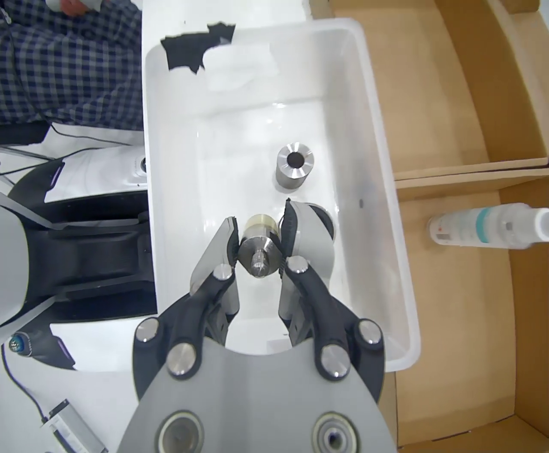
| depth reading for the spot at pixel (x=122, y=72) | 42.6 centimetres |
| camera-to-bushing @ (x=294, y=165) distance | 21.1 centimetres |
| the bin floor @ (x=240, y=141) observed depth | 26.6 centimetres |
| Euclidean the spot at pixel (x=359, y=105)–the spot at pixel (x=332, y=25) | 7.5 centimetres |
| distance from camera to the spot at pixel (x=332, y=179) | 25.7 centimetres |
